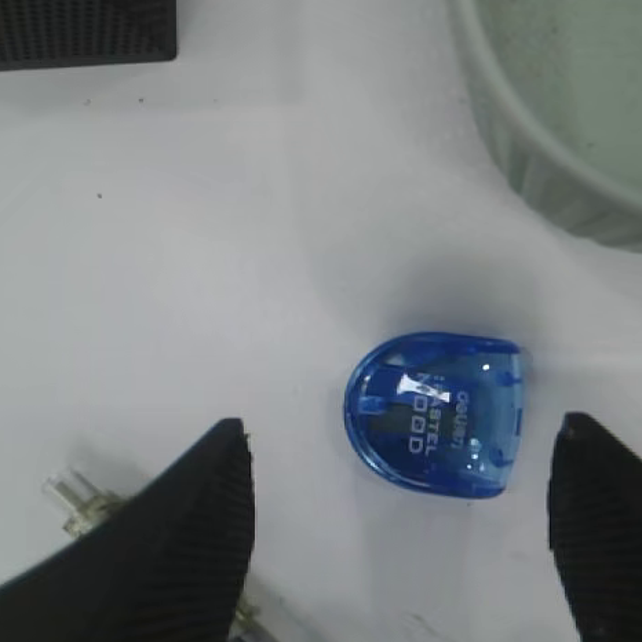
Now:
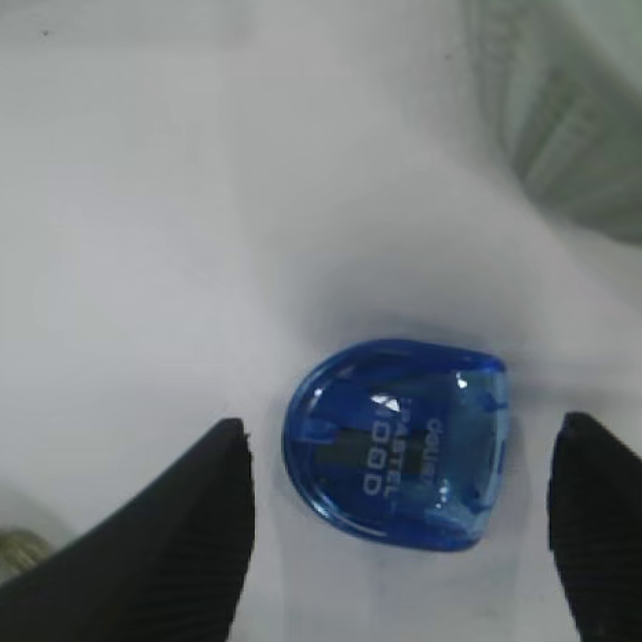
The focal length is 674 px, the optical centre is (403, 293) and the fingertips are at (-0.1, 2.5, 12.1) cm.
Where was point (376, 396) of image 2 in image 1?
[415, 375]
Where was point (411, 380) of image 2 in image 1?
[442, 363]
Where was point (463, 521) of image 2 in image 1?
[490, 473]
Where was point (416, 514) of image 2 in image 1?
[452, 469]
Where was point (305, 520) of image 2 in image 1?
[364, 475]
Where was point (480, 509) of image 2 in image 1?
[503, 463]
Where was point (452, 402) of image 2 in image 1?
[476, 379]
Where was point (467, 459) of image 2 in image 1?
[491, 424]
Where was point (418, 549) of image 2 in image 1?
[455, 497]
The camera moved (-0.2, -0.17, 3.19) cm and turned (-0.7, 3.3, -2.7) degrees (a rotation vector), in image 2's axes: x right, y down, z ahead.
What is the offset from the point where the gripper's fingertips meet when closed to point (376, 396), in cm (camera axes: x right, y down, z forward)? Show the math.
In image 1: (415, 375)
Lens distortion: small
Without the rotation = (415, 375) rotated by (0.7, -3.3, 2.7) degrees = (373, 366)
Shift in y = 366 - 396 = -30 px
Pixels from centre = 366 - 293 = 73 px
Depth = (focal length × move down - pixels from centre × move ahead) / shift = (674 × (-0.17) - 73 × 3.19) / (-30) = (-114.58 - 232.87) / (-30) = -347.45 / (-30) = 11.6 cm
Right of the camera = (x - centre x) × depth / focal length = (376 - 403) × 11.6 / 674 = -0.5 cm
Down from the camera = (y - centre y) × depth / focal length = (396 - 293) × 11.6 / 674 = 1.8 cm
Offset = (right, down, depth) - fingertips = (-0.5, 1.8, 11.6) - (-0.1, 2.5, 12.1) = (-0.4, -0.7, -0.5) cm
Would closing now pinch that exact spot? yes
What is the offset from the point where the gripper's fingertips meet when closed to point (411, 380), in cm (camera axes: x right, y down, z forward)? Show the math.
In image 1: (442, 363)
Lens distortion: small
Without the rotation = (442, 363) rotated by (0.7, -3.3, 2.7) degrees = (400, 355)
Shift in y = 355 - 380 = -25 px
Pixels from centre = 355 - 293 = 62 px
Depth = (focal length × move down - pixels from centre × move ahead) / shift = (674 × (-0.17) - 62 × 3.19) / (-25) = (-114.58 - 197.78) / (-25) = -312.36 / (-25) = 12.5 cm
Right of the camera = (x - centre x) × depth / focal length = (411 - 403) × 12.5 / 674 = 0.1 cm
Down from the camera = (y - centre y) × depth / focal length = (380 - 293) × 12.5 / 674 = 1.6 cm
Offset = (right, down, depth) - fingertips = (0.1, 1.6, 12.5) - (-0.1, 2.5, 12.1) = (0.2, -0.9, 0.4) cm
Would closing now pinch that exact spot? maybe
